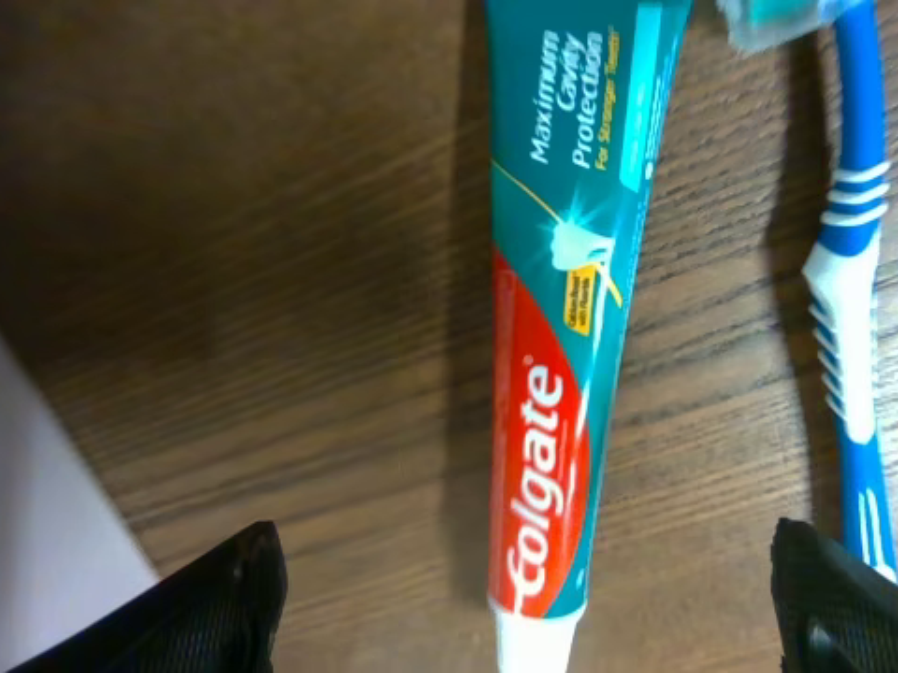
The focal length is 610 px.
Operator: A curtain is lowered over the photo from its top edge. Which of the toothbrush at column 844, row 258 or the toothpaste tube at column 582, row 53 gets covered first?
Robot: the toothpaste tube
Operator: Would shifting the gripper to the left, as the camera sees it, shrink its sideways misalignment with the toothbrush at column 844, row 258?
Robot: no
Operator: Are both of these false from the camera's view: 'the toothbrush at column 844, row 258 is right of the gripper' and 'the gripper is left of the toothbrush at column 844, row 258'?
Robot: no
